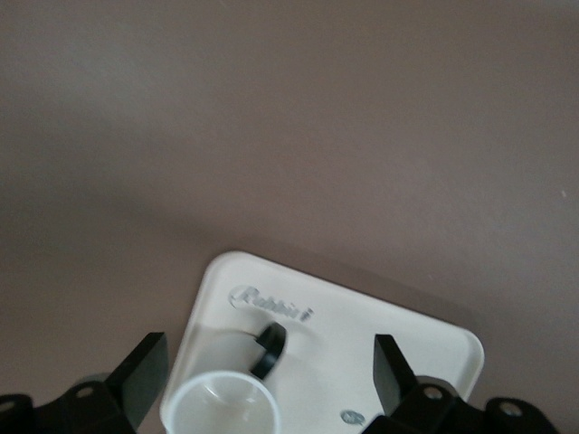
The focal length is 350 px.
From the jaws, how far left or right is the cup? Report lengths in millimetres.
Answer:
62 mm to the left
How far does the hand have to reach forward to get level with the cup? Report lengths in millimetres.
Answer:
approx. 203 mm
